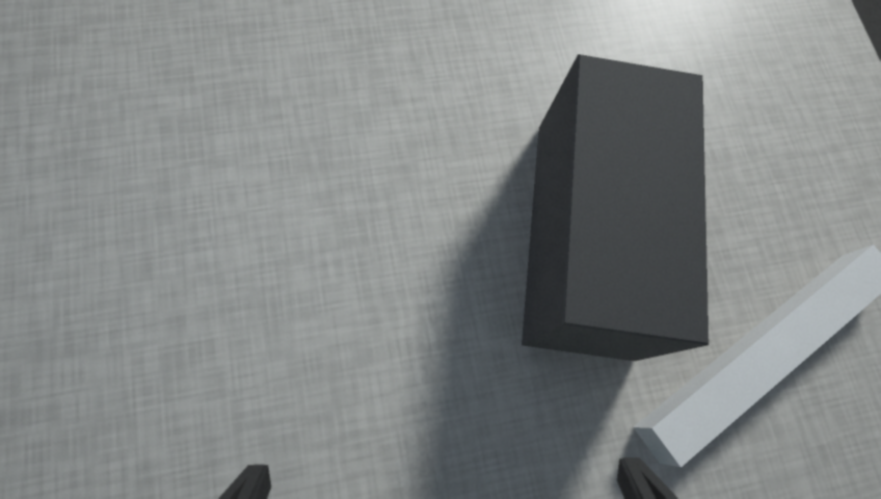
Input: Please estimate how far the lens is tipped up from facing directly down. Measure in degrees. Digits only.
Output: 18
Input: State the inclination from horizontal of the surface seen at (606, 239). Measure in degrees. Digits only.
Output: 0
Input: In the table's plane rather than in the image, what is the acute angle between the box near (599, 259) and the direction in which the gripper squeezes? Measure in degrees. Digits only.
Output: 82
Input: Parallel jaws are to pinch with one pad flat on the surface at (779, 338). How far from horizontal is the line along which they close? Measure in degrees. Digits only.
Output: 90
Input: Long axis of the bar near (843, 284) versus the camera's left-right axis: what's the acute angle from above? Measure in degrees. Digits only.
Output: 35
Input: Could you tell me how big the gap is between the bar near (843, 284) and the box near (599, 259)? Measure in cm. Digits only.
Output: 2.2
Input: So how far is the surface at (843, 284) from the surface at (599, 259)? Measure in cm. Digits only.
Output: 14.2
